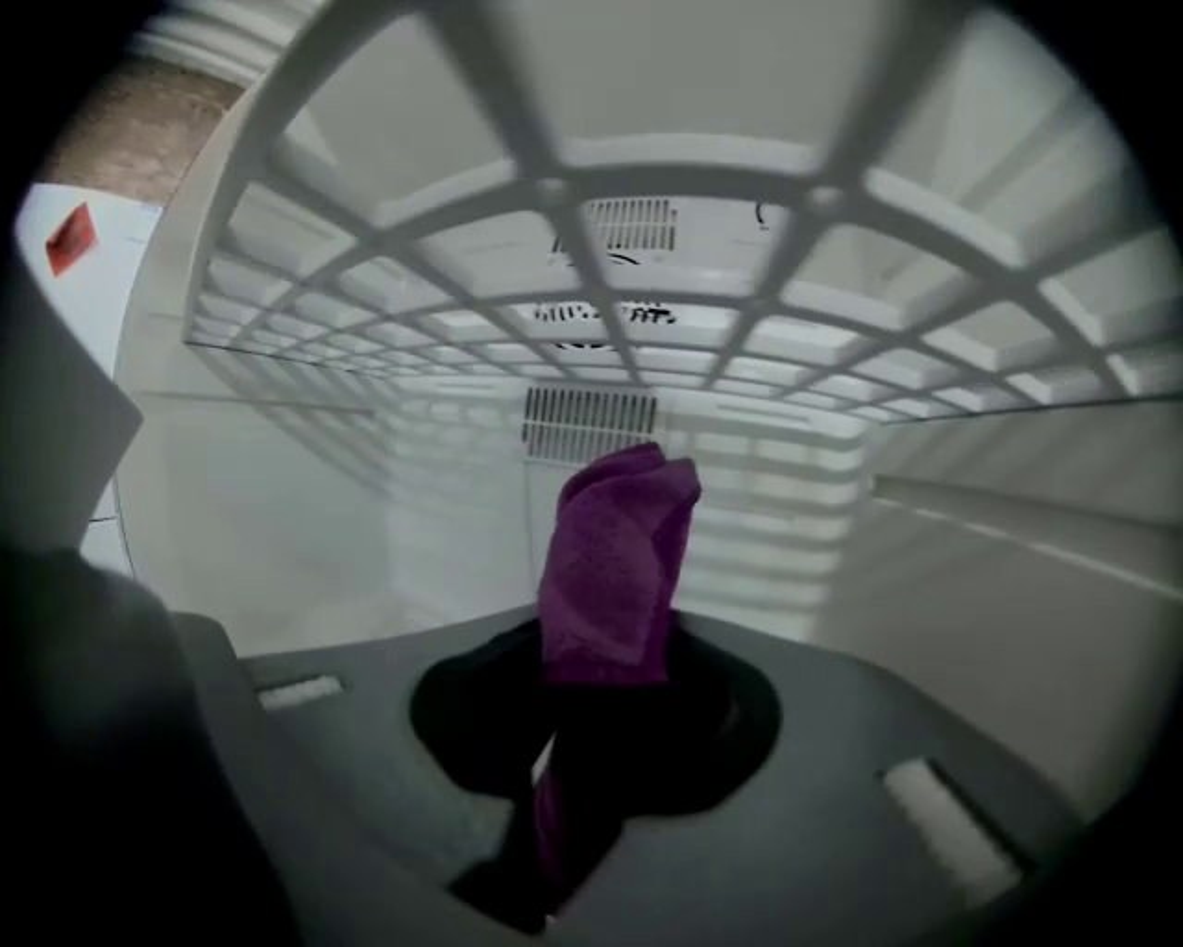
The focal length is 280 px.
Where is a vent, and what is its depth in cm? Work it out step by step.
Pixel: (568, 426)
Endpoints: (524, 423), (651, 432)
Size in the image = sqrt((651 - 524)^2 + (432 - 423)^2) = 127 px
Actual size: about 8.2 cm
Depth = focal length * actual size / size in the image = 280 * 8.2 / 127 = 18.1 cm
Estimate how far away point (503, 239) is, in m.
0.17
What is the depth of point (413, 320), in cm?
7.4
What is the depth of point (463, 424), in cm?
19.0
